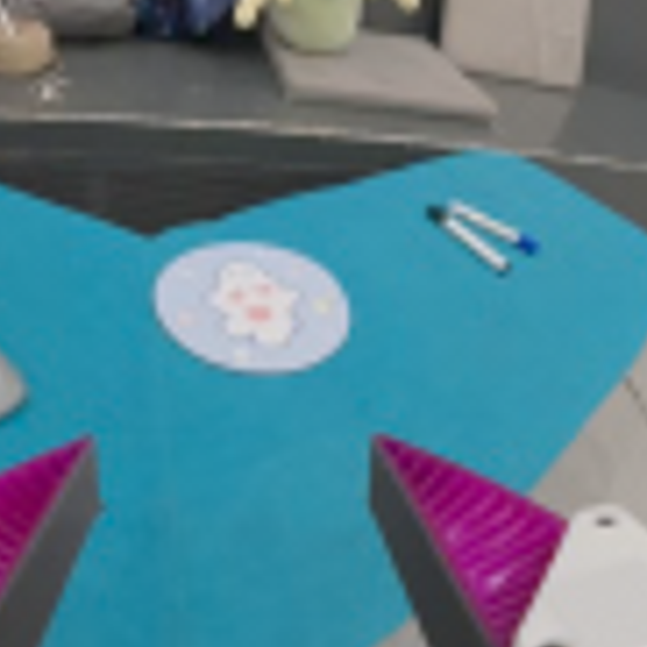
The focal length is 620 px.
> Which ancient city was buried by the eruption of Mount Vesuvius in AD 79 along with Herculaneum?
Pompeii
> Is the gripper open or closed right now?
It is open.
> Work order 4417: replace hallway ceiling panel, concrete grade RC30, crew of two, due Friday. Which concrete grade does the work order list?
The work order lists concrete grade RC30.
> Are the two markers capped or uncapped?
Both markers look capped, one with a dark cap and one with a blue cap.
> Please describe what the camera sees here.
A bright teal surface holds a round pale blue mat with a white cartoon figure on it, and two slim white pens lie further back on the right. Behind it is a grey ledge with a light green pot and some grey flat items. Two magenta and grey gripper fingers come in from the bottom of the view.
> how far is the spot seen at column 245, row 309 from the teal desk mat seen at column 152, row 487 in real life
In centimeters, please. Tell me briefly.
Roughly 22.5 cm.
